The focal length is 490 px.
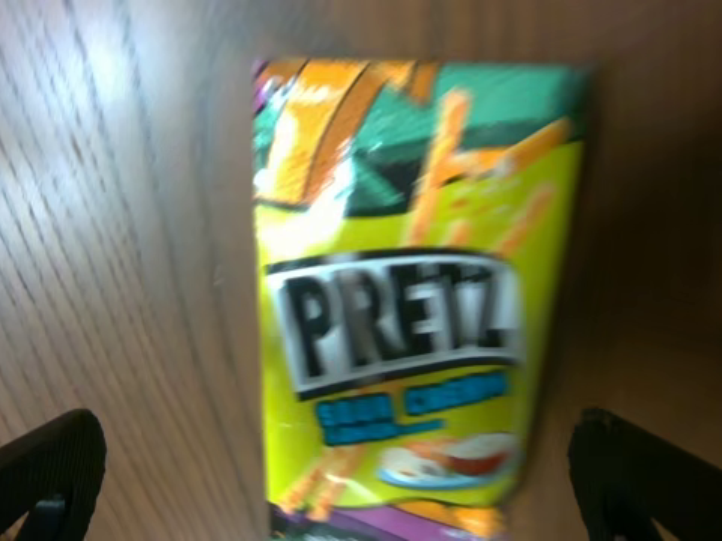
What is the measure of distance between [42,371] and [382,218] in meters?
0.137

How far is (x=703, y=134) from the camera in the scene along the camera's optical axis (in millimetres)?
147

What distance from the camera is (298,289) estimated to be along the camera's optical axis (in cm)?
11.8

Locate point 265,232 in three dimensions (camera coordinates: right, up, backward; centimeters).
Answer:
(-2.3, 0.9, -11.5)

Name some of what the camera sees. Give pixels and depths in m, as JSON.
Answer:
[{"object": "Pretz box", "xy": [417, 286], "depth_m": 0.117}]

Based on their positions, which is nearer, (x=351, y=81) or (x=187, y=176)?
(x=351, y=81)

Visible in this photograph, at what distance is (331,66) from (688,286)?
13.5 centimetres

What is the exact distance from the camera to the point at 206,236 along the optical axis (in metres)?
0.152

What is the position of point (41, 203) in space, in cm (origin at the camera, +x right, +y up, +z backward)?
(-10.0, 2.1, -14.6)

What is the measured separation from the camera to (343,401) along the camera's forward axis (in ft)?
0.416

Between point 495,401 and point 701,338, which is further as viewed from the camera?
point 701,338

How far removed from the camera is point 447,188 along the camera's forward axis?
0.110 metres

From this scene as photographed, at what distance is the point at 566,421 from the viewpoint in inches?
7.00

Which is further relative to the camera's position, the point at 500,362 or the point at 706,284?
the point at 706,284

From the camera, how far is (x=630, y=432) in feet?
0.271

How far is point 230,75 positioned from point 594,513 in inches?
5.34

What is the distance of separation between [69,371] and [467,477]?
0.136m

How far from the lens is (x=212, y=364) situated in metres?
0.166
